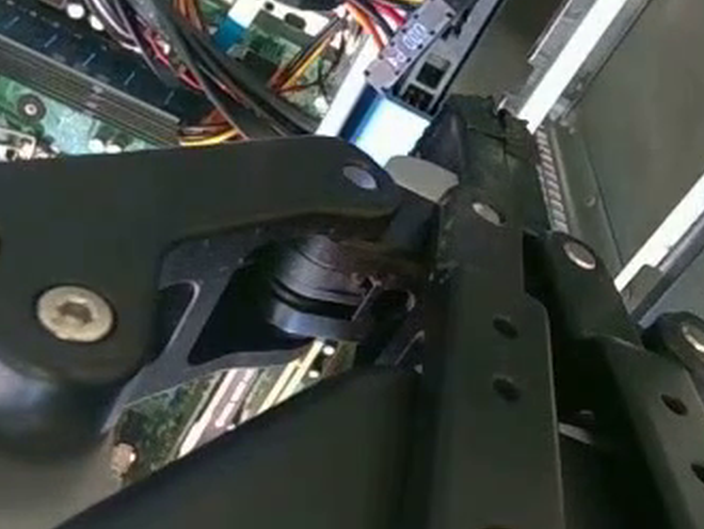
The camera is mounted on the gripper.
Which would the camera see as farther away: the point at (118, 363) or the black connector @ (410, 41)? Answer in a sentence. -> Measured from the camera, the farther of the point at (118, 363) and the black connector @ (410, 41) is the black connector @ (410, 41).
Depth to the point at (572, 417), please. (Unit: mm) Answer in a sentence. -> The distance from the camera to the point at (572, 417) comes out to 100mm.
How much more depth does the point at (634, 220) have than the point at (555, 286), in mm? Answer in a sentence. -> With the point at (555, 286) set to zero depth, the point at (634, 220) sits at 136mm.
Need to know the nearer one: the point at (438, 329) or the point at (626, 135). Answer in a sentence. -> The point at (438, 329) and the point at (626, 135) differ in depth, and the closer of them is the point at (438, 329).
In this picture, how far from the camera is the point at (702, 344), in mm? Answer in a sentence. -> Along the camera's viewing axis, the point at (702, 344) is 113mm out.
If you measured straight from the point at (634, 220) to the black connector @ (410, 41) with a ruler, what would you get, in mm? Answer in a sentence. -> A string stretched from the point at (634, 220) to the black connector @ (410, 41) would measure 129mm.
